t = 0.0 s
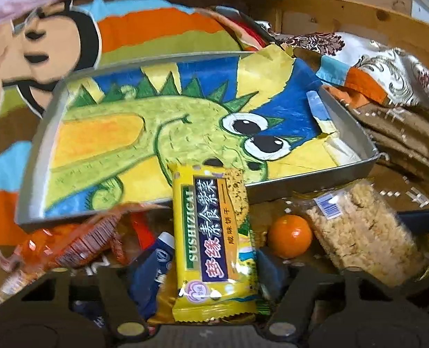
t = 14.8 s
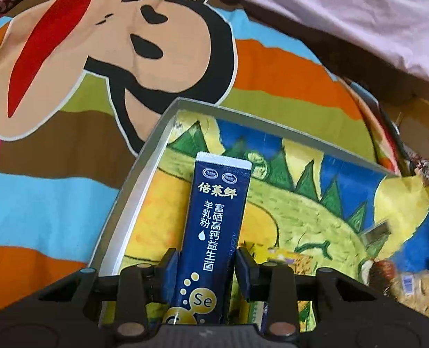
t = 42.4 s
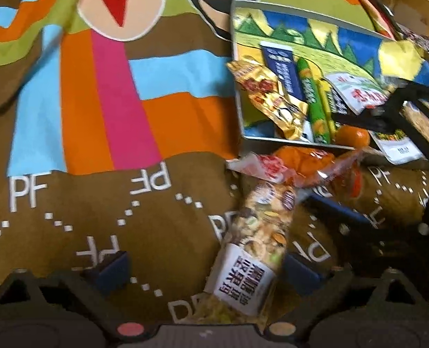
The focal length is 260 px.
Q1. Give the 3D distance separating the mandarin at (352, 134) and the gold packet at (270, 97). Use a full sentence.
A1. Between the mandarin at (352, 134) and the gold packet at (270, 97), the distance is 88 millimetres.

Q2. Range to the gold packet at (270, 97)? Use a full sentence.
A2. The distance from the camera to the gold packet at (270, 97) is 239 millimetres.

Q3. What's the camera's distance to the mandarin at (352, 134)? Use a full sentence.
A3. The distance between the lens and the mandarin at (352, 134) is 223 millimetres.

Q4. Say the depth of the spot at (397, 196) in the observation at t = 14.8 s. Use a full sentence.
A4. From where the picture was taken, the spot at (397, 196) in the observation at t = 14.8 s is about 279 millimetres away.

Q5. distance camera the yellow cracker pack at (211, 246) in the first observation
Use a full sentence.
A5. From the lens, the yellow cracker pack at (211, 246) in the first observation is about 148 millimetres away.

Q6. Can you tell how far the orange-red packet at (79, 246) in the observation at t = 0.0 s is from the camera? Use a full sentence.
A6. The depth at the orange-red packet at (79, 246) in the observation at t = 0.0 s is 152 millimetres.

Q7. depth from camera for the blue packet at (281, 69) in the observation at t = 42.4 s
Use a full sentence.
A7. The blue packet at (281, 69) in the observation at t = 42.4 s sits 292 millimetres from the camera.

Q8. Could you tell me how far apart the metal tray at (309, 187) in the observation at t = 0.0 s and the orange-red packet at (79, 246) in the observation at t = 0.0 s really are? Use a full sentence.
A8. distance from the metal tray at (309, 187) in the observation at t = 0.0 s to the orange-red packet at (79, 246) in the observation at t = 0.0 s is roughly 194 millimetres

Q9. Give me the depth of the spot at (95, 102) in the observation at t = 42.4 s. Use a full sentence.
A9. The camera's distance to the spot at (95, 102) in the observation at t = 42.4 s comes out to 220 millimetres.

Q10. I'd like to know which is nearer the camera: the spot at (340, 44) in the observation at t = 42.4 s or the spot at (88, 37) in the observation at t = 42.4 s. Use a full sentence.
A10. Of the spot at (340, 44) in the observation at t = 42.4 s and the spot at (88, 37) in the observation at t = 42.4 s, the shallower in depth is the spot at (88, 37) in the observation at t = 42.4 s.

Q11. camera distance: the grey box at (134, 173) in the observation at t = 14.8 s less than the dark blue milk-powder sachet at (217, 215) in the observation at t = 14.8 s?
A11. no

